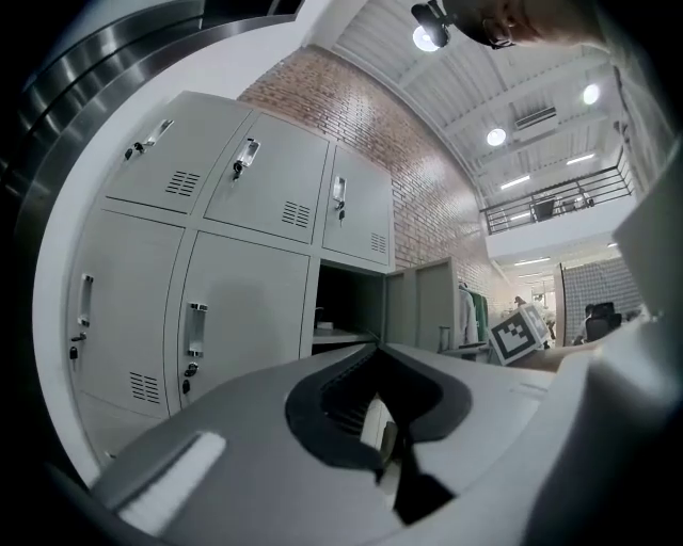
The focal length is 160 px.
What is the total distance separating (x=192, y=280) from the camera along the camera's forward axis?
9.12 inches
